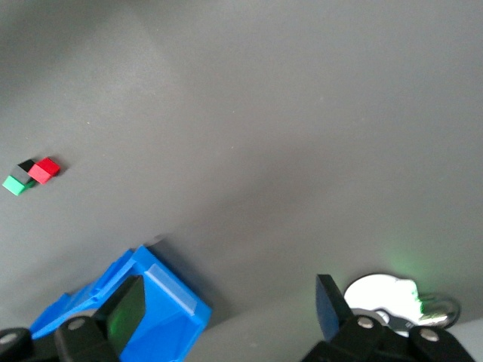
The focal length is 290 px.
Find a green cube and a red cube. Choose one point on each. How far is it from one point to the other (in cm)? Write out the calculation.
Green cube: pixel (13, 185), depth ≈ 62.1 cm
Red cube: pixel (45, 170), depth ≈ 60.6 cm
Offset in the image plane ≈ 8.5 cm
Depth offset = 62.1 − 60.6 = 1.5 cm
Distance = √(offset in the image plane² + depth offset²) = √(8.5² + 1.5²) = 8.6 cm
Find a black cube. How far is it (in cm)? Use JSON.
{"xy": [27, 165], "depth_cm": 61.9}
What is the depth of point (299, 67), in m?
0.506
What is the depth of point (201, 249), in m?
0.699
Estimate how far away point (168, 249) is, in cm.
70.6
